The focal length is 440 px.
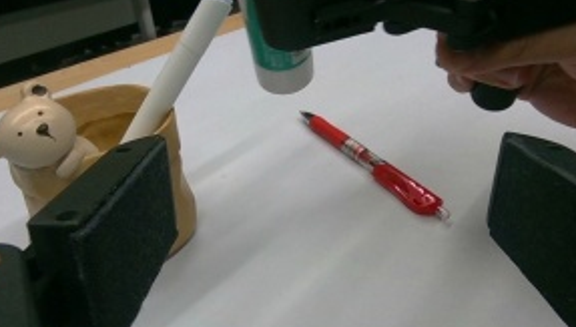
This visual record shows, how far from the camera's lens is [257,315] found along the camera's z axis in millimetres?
207

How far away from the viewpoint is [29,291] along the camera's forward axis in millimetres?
61

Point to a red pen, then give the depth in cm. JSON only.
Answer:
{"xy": [374, 169], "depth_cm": 28.6}

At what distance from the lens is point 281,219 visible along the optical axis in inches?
10.26

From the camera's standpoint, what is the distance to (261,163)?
309 mm

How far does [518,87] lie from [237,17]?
0.491 m

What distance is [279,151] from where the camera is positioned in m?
0.321

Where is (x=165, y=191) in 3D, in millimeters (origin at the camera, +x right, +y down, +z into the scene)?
(-28, 6, 99)

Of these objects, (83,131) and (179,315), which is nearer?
(179,315)

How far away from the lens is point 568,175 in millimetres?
81

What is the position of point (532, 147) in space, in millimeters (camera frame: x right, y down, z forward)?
(53, -3, 93)

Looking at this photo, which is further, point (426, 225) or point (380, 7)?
point (426, 225)

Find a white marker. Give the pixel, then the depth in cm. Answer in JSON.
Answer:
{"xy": [179, 69], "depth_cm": 20.2}

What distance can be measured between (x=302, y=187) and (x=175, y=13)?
2.284m

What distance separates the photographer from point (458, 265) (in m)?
0.226

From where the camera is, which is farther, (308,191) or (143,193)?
(308,191)

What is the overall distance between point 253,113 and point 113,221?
29.6cm

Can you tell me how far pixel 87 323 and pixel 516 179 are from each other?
90mm

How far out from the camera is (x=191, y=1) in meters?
2.372
